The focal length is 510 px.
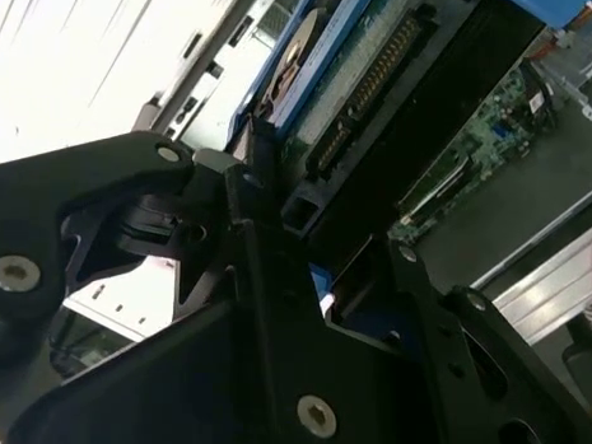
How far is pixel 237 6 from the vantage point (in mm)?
352

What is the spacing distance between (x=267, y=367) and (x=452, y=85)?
78mm

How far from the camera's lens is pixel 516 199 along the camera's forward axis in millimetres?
533

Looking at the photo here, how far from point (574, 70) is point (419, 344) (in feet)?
1.37

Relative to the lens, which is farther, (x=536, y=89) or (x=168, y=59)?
(x=168, y=59)

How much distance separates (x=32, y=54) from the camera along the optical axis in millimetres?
539

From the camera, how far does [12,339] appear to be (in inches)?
2.56

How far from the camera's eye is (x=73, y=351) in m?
1.98

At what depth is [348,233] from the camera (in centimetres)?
13.5

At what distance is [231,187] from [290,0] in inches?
11.45

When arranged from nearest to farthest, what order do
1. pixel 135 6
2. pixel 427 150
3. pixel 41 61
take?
pixel 427 150, pixel 135 6, pixel 41 61

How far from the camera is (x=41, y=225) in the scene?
0.254 ft

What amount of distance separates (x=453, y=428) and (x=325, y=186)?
6.7cm

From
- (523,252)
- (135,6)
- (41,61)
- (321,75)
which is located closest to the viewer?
(321,75)

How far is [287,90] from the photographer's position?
169mm

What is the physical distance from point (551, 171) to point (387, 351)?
1.595 feet

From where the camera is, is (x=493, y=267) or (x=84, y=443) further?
(x=493, y=267)

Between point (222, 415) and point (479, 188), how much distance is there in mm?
588

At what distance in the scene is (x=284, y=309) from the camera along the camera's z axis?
8.3 centimetres

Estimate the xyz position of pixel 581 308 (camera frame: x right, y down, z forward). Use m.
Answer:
(0.413, 0.125, 0.752)

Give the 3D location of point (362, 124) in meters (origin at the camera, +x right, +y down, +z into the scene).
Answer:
(0.016, -0.024, 0.122)

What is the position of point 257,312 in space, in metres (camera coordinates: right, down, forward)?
(-0.006, 0.014, 0.080)

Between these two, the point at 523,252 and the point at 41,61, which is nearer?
the point at 523,252
